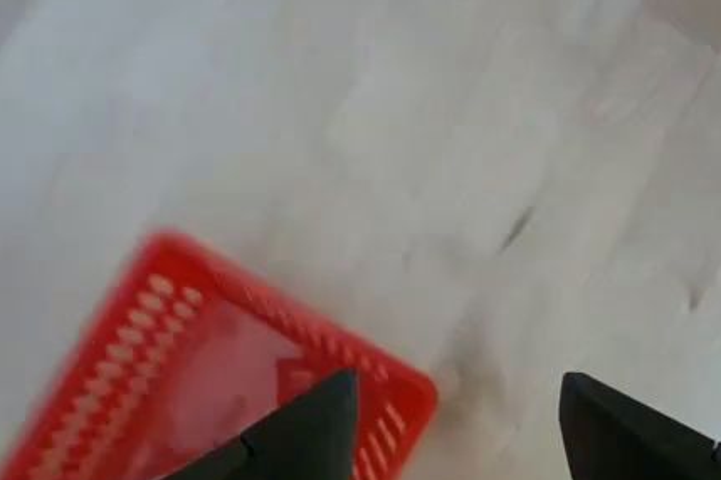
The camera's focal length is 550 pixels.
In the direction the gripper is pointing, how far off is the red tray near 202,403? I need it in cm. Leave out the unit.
10.5
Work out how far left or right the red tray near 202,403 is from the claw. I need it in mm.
left: 97
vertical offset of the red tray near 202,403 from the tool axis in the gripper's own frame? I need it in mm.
down: 65
